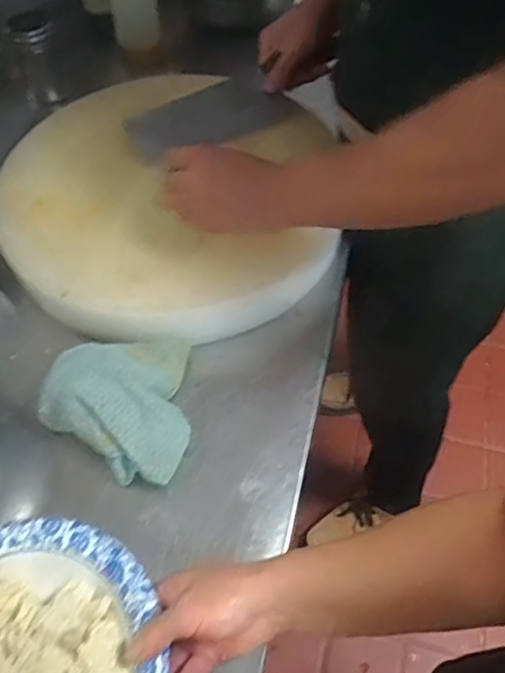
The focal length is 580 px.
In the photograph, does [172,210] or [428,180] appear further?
[172,210]

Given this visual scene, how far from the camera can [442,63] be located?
51.4cm

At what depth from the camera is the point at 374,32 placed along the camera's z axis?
55.1 centimetres

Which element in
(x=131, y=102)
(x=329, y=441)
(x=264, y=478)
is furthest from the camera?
(x=329, y=441)

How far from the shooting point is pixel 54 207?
2.109 feet

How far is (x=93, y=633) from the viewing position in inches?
16.69

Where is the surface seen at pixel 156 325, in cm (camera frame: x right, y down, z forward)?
(-9.5, -1.1, 57.2)

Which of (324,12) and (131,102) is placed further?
(131,102)

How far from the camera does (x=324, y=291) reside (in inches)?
24.86

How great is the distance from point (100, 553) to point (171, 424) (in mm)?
124

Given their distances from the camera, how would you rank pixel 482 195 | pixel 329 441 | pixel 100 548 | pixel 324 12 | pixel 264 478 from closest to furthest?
1. pixel 482 195
2. pixel 100 548
3. pixel 264 478
4. pixel 324 12
5. pixel 329 441

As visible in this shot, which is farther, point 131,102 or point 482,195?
point 131,102

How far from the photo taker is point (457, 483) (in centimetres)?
142.3

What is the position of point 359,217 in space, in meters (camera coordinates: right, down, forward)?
(0.088, -0.097, 0.469)

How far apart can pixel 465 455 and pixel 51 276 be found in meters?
1.112

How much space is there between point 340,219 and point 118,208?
268mm

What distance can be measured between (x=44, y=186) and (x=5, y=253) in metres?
0.102

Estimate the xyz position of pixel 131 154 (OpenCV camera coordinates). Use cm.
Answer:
(-14.5, -21.8, 68.5)

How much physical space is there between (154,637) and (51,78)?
2.572ft

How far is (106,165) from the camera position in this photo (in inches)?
26.54

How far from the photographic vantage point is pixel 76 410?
510 millimetres

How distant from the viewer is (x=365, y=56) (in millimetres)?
606

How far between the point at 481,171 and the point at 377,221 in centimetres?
9.9
